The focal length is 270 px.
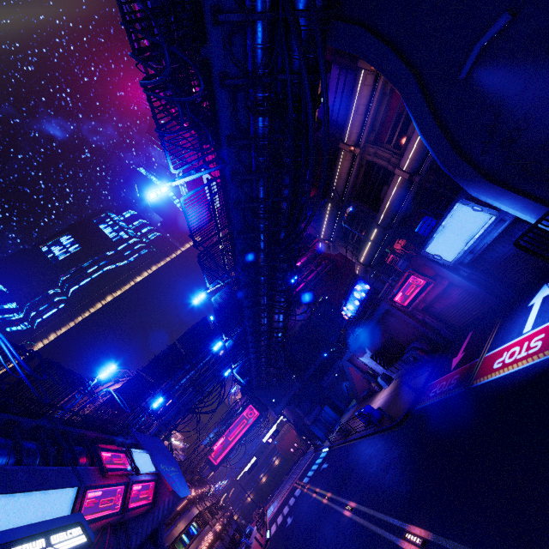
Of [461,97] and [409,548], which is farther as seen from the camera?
[461,97]

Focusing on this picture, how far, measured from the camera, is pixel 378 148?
64.3ft

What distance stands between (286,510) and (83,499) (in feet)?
87.7

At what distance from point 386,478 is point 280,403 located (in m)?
30.3

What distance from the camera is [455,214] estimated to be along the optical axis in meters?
12.4

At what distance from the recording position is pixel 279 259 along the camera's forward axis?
1675cm

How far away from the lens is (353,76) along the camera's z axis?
1819cm

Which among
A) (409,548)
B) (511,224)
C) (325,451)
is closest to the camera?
(409,548)

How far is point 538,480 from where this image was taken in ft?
18.9

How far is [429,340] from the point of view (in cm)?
1881

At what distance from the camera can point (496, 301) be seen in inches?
546

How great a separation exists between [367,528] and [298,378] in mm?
33206

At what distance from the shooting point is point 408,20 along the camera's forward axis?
852cm

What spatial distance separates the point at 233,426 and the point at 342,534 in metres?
49.0

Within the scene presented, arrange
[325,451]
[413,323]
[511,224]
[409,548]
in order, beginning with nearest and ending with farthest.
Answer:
[409,548], [511,224], [413,323], [325,451]

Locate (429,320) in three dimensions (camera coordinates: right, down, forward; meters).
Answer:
(10.41, 3.09, 18.45)

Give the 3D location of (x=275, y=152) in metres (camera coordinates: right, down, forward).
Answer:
(0.05, -5.09, 11.43)

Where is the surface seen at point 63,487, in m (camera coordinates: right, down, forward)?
(-7.88, 7.98, 10.27)

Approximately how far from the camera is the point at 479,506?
6699 mm

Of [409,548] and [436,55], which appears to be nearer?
[409,548]

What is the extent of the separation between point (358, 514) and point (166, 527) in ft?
94.0

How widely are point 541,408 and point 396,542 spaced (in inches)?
238

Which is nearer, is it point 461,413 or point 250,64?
point 250,64
